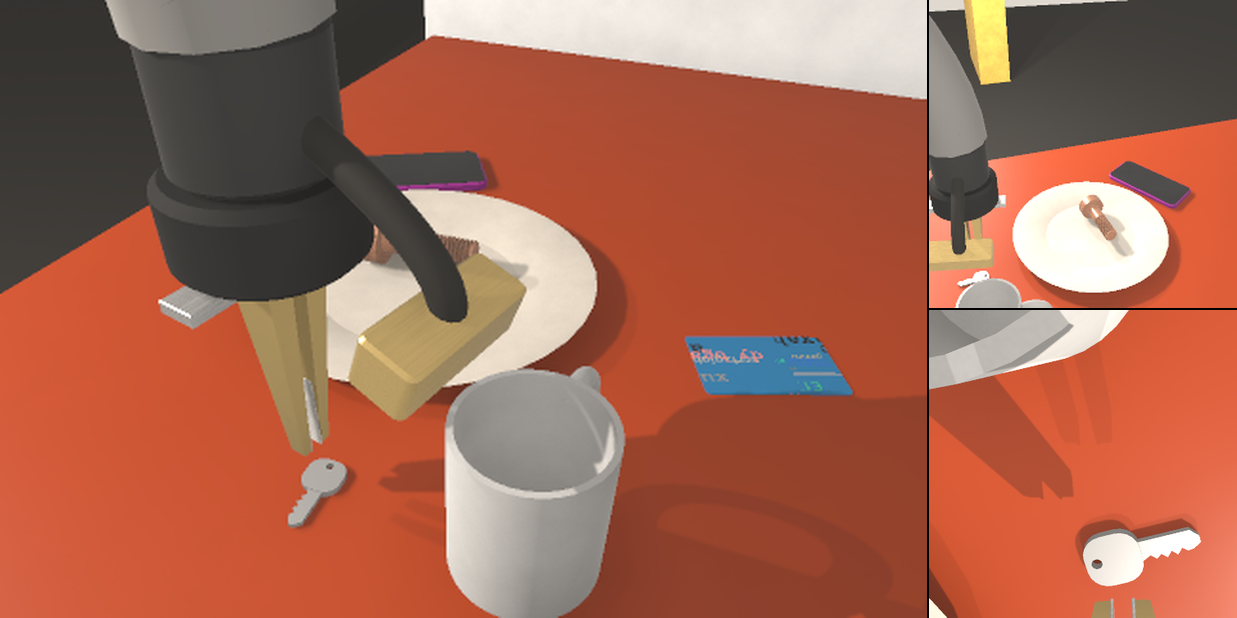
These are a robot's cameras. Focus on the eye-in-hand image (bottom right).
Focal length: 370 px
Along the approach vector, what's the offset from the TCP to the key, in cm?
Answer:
2.3 cm
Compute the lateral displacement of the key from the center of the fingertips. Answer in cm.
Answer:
right by 0.3 cm
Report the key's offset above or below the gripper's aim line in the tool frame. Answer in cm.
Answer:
up by 0.5 cm
